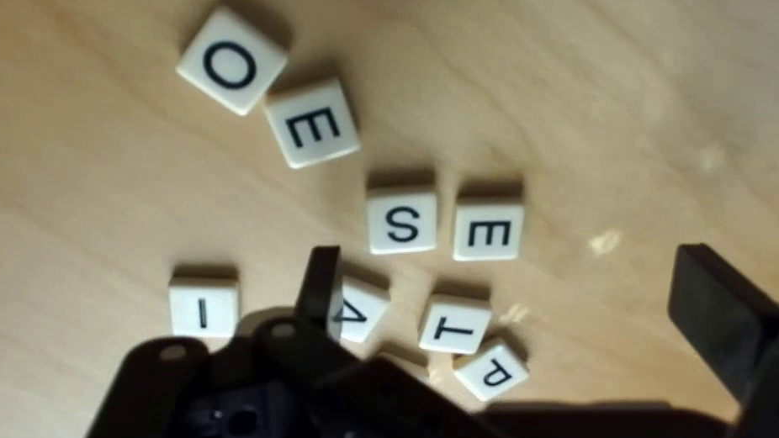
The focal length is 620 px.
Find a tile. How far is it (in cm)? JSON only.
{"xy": [231, 64], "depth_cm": 13.6}
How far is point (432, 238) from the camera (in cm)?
16.6
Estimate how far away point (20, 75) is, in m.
0.137
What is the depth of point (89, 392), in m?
0.188
